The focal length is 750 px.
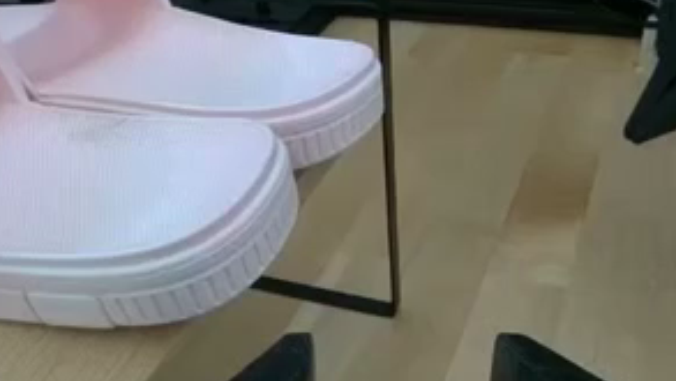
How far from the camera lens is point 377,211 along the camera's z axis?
493mm

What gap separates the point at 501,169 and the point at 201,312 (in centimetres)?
35.7

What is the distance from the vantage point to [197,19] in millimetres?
326

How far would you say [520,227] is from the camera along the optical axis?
47.1 cm

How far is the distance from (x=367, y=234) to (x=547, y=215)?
116 millimetres

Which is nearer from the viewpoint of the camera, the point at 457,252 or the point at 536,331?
the point at 536,331

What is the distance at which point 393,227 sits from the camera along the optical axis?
0.38 m

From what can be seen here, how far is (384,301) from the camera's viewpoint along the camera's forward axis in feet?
1.39

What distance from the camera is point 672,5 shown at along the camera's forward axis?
15.66 inches

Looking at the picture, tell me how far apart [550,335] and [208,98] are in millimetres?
229

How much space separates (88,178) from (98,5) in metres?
0.12

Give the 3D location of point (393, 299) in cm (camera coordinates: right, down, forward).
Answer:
(3.1, 6.1, 41.5)

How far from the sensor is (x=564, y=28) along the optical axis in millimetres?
715

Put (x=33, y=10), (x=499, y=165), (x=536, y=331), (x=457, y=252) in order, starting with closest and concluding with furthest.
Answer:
(x=33, y=10) → (x=536, y=331) → (x=457, y=252) → (x=499, y=165)

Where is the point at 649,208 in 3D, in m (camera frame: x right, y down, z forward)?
(0.198, 0.012, 0.479)

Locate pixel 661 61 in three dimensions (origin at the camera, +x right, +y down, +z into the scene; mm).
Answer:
(167, -67, 395)

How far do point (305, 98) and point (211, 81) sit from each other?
0.138 ft

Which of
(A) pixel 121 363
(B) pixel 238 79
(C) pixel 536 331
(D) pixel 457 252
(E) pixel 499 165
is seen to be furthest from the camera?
(E) pixel 499 165

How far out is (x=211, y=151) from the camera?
241 millimetres

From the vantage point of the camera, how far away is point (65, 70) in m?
0.31

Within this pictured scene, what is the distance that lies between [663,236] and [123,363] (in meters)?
0.36

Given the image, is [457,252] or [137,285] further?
[457,252]

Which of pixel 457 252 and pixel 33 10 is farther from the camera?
pixel 457 252
